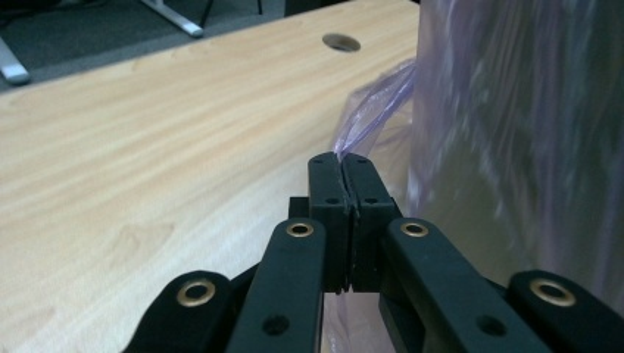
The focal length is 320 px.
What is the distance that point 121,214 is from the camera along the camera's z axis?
19.1 cm

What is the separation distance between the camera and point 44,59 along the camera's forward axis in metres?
1.288

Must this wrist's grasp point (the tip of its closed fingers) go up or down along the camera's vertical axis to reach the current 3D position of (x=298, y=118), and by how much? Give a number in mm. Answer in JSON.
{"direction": "up", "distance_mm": 59}

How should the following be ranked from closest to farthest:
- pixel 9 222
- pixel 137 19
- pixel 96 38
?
pixel 9 222
pixel 96 38
pixel 137 19

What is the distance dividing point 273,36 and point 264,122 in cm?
16.6

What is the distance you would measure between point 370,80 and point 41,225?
0.305 meters

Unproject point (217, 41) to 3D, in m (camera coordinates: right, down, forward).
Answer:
(-0.104, -0.148, 0.350)

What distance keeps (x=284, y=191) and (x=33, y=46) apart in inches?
66.74

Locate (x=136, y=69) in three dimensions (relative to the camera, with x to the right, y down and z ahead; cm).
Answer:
(-16.1, -9.8, 29.0)

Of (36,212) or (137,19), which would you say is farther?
(137,19)

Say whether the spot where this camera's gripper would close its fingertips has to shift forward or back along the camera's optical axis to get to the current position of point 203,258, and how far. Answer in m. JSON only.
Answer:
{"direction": "forward", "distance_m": 0.068}

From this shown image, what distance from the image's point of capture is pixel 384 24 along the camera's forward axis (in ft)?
1.528

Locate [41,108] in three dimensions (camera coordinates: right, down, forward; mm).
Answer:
(-203, -52, 238)

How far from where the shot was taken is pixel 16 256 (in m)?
0.165

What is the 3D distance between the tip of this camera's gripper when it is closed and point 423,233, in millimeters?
41

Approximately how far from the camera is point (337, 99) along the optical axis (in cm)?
31.3

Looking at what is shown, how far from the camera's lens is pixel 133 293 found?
0.162m

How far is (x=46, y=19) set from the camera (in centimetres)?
148.2

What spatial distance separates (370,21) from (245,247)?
1.329 ft

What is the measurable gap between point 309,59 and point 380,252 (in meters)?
0.311

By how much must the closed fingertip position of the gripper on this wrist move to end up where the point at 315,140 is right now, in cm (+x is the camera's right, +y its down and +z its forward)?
(-0.7, -3.7, 15.2)

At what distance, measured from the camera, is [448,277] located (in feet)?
0.197

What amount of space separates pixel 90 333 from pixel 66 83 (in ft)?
0.699

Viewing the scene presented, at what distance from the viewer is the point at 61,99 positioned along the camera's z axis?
24.7 centimetres

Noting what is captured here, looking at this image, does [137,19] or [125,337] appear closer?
[125,337]

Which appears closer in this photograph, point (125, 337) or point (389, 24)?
point (125, 337)

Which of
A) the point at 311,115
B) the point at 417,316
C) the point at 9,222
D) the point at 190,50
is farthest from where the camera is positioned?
the point at 190,50
